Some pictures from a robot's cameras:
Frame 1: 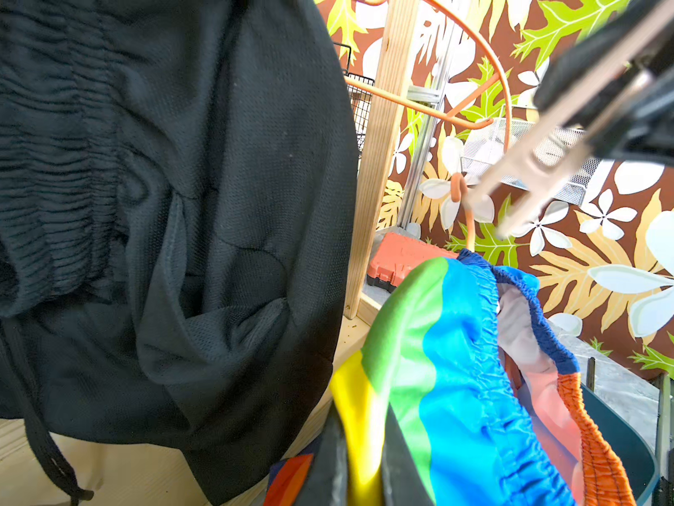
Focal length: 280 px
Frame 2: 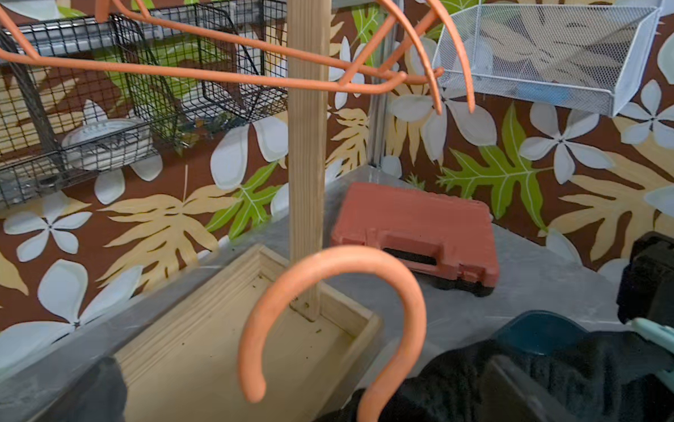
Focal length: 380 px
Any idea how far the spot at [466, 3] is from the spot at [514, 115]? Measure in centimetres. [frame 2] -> Roughly 21.9 centimeters in a straight line.
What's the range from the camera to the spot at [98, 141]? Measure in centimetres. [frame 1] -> About 13.0 centimeters from the camera.
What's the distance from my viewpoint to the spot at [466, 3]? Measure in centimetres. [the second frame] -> I'd estimate 71.4 centimeters.
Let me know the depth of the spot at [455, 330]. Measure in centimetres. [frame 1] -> I'd estimate 13.8 centimeters.
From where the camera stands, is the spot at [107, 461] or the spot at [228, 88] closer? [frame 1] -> The spot at [228, 88] is nearer the lens.
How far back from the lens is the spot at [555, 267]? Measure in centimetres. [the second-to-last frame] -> I'd estimate 66.9 centimeters.
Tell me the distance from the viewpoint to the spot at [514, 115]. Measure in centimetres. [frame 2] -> That's 75.2 centimeters.
